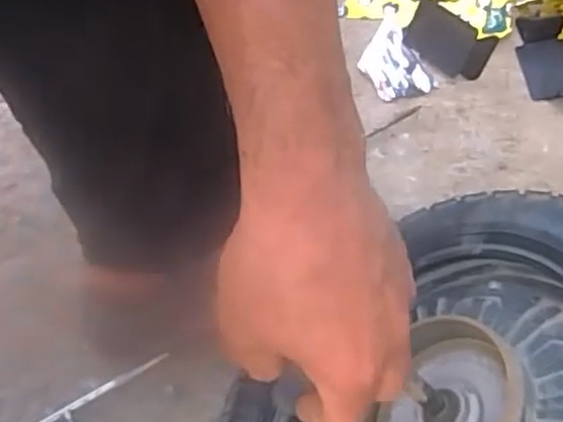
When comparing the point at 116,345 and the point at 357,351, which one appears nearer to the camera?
the point at 357,351

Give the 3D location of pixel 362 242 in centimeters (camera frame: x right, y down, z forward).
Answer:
(3.4, 1.3, 29.0)

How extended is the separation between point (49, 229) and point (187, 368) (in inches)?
8.09

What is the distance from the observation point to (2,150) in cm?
77.6

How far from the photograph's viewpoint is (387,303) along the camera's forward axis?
30.1 cm

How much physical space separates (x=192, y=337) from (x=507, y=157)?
14.17 inches

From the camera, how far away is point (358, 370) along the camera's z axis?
0.977 feet

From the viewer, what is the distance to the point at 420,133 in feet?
2.399

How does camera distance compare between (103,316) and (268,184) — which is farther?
(103,316)

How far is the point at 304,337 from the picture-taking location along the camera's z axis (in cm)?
29.3

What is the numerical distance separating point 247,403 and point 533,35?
51.6 centimetres

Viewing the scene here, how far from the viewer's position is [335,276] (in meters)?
0.283

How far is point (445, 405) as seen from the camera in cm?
45.5

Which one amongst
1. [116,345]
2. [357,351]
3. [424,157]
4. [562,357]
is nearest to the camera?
[357,351]

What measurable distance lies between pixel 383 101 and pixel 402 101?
2.1 centimetres

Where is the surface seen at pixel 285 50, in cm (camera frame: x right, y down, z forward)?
(0.2, -5.9, 25.7)

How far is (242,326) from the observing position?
0.301 meters

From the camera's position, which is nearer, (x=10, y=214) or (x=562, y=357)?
(x=562, y=357)

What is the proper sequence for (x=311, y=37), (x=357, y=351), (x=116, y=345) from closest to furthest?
(x=311, y=37), (x=357, y=351), (x=116, y=345)

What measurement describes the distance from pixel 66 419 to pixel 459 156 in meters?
0.437

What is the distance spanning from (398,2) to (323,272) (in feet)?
2.015

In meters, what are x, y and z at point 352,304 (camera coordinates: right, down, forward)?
(0.029, 0.038, 0.287)

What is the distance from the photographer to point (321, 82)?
0.874 feet
